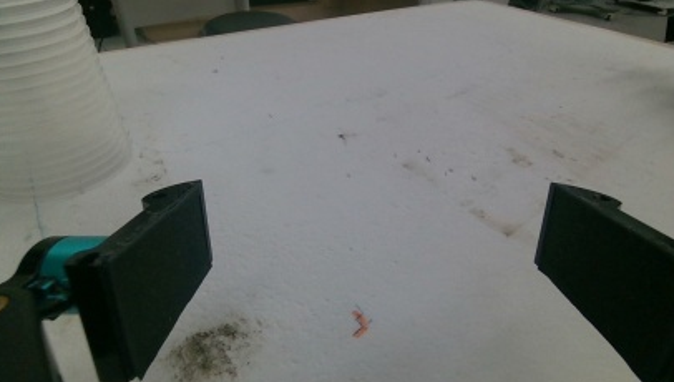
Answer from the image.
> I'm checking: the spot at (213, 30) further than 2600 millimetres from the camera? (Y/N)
N
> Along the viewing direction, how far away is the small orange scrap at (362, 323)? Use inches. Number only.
5.5
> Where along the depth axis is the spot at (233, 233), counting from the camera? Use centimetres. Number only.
17.2
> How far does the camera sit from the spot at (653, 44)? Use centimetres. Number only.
46.7
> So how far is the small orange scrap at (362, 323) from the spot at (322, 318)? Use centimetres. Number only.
1.6
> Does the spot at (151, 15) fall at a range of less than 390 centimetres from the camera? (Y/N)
Y
